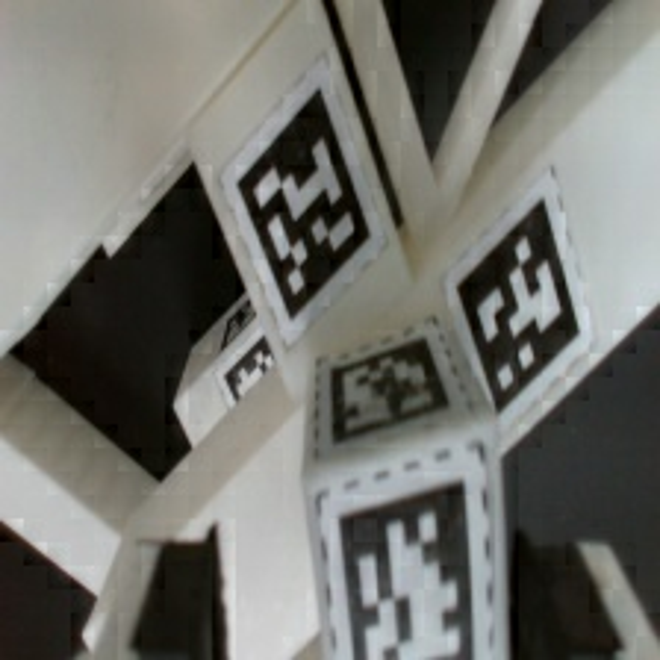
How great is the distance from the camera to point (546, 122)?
0.10 m

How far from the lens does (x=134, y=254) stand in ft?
0.64

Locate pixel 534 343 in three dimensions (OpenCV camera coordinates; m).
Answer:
(0.045, 0.002, 0.105)

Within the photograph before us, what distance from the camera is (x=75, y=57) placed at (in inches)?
3.51

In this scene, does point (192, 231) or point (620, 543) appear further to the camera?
point (620, 543)

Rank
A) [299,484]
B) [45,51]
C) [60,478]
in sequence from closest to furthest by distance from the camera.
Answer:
[45,51]
[299,484]
[60,478]

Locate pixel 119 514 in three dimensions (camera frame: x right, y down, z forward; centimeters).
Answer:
(-8.3, 4.1, 18.0)

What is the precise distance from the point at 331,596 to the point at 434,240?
51mm

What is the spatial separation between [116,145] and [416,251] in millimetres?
65

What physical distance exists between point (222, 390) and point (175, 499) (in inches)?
2.37

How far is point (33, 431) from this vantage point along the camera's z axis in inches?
7.13

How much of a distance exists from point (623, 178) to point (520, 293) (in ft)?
0.08

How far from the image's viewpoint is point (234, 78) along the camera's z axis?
0.09 metres

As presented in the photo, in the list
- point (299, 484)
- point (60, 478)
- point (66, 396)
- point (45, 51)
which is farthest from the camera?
point (66, 396)

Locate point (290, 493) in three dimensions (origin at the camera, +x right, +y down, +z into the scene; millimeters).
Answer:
(-11, 22, 110)

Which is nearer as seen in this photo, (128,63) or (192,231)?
(128,63)

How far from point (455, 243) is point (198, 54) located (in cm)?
5.7

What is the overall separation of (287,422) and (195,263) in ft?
0.34

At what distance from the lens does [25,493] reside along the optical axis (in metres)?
0.17

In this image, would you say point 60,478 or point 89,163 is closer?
point 89,163

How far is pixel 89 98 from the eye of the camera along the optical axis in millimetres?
91

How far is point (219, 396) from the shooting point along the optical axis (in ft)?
0.60

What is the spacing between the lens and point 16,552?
0.22 metres
